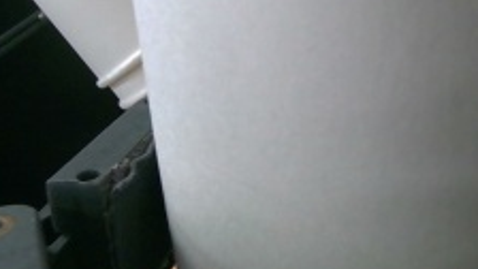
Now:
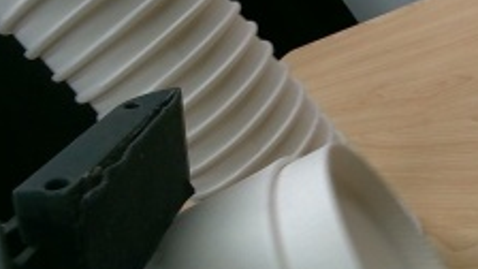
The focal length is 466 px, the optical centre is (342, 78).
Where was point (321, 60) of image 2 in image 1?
hidden
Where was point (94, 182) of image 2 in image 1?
on the gripper
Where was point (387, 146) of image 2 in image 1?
hidden
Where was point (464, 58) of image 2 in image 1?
out of view
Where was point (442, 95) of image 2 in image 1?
out of view
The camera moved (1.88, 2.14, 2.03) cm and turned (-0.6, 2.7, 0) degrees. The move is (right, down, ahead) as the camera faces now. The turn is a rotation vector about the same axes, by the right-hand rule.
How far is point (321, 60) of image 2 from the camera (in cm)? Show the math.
Same point in image 1: hidden, so can't triangulate
Depth ≈ 65.2 cm
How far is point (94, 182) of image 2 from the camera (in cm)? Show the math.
Same point in image 1: it moves with the camera, so can't triangulate
Depth ≈ 6.6 cm
